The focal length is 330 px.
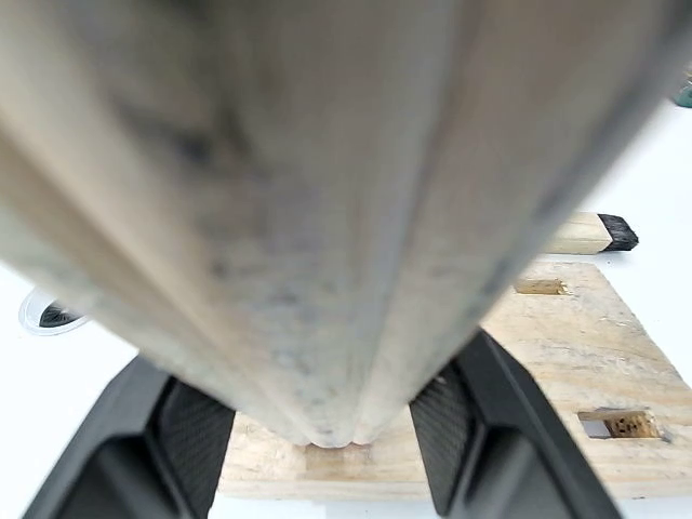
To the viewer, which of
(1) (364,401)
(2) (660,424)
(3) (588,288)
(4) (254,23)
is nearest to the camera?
(4) (254,23)

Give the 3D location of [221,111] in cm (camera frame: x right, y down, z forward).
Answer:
(-1.2, -1.6, 3.3)

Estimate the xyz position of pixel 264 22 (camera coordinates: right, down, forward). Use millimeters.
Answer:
(-7, -23, 29)

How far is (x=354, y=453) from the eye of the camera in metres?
0.10

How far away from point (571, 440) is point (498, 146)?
5.0 cm

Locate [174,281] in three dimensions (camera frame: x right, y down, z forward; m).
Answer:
(-0.023, 0.001, 0.045)

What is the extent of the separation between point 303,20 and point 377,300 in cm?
3.3

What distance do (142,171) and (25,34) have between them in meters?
0.02

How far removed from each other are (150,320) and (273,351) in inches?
0.75

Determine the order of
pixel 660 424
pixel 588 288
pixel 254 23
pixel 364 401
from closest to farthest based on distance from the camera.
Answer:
1. pixel 254 23
2. pixel 364 401
3. pixel 660 424
4. pixel 588 288

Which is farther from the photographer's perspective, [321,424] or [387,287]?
[321,424]

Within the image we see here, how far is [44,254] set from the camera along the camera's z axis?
0.04 metres

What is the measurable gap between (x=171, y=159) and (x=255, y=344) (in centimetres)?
3.1

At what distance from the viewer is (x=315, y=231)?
38 mm

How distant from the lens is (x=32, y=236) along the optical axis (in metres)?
0.04

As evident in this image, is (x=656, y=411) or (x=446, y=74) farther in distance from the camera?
(x=656, y=411)

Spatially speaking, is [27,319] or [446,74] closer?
[446,74]

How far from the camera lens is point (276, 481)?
0.337 ft

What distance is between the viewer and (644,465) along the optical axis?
112 millimetres

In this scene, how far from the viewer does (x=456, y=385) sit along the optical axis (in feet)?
0.20

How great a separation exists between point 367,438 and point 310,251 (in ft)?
0.25

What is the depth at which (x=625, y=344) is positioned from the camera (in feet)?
0.45

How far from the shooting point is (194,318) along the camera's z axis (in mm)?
51
